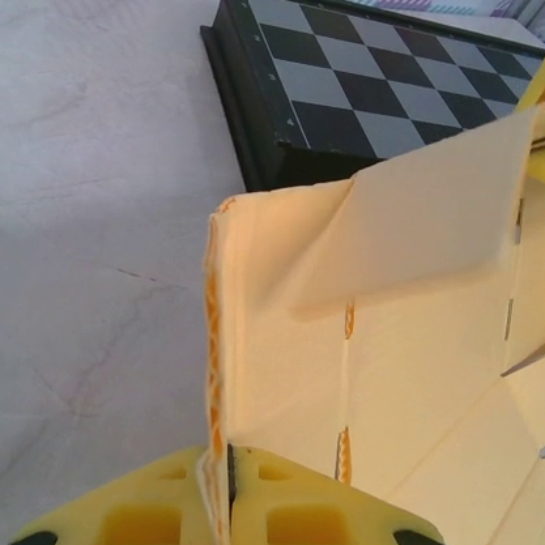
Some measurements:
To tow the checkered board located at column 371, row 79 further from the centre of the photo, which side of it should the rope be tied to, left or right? Right
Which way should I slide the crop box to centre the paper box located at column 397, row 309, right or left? Right
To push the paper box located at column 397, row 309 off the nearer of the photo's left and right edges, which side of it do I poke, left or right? Left
